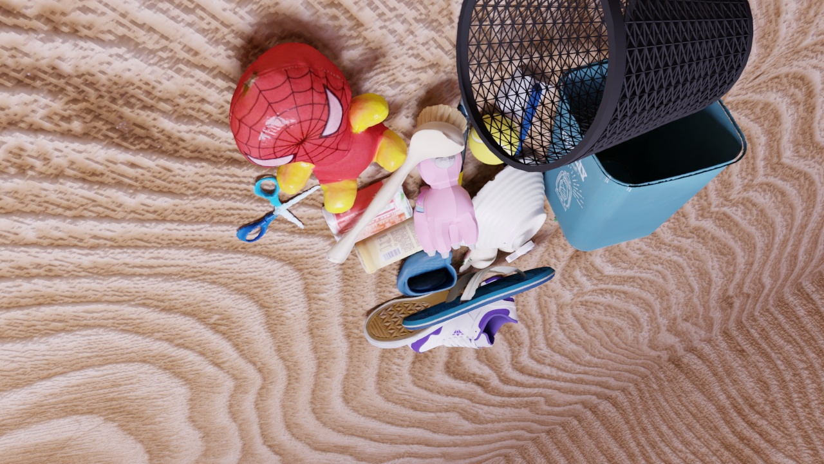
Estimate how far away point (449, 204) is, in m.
0.763
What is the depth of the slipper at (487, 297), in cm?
102.7
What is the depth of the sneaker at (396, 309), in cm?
110.9
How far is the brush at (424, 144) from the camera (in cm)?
74.1
